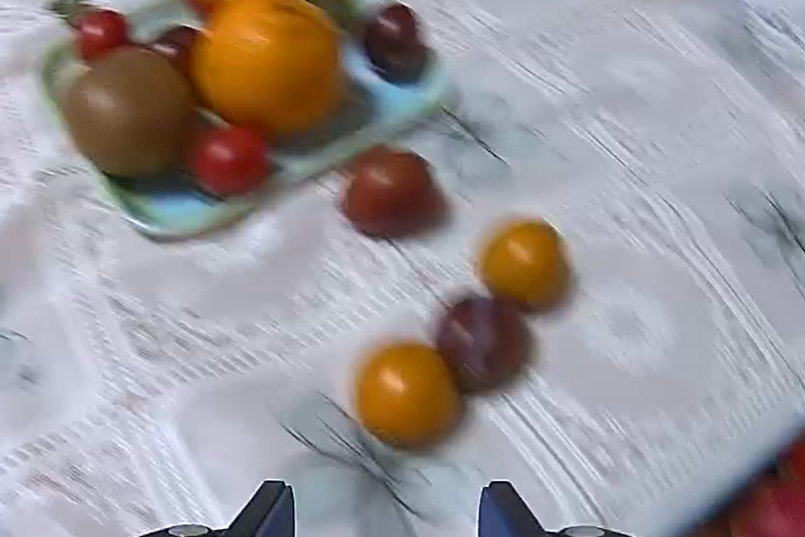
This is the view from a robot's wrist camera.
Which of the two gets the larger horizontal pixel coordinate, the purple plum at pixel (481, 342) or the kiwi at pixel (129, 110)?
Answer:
The purple plum
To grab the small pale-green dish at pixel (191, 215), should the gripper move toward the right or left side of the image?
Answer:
Left
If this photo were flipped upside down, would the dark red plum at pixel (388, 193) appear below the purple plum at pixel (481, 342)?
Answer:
Yes
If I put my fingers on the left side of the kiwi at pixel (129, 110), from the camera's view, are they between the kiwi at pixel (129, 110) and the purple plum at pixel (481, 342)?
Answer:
No
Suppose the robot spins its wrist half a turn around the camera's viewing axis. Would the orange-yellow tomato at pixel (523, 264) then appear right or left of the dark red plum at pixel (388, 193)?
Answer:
Left
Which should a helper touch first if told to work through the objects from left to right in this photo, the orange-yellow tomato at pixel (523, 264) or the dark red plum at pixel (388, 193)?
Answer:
The dark red plum
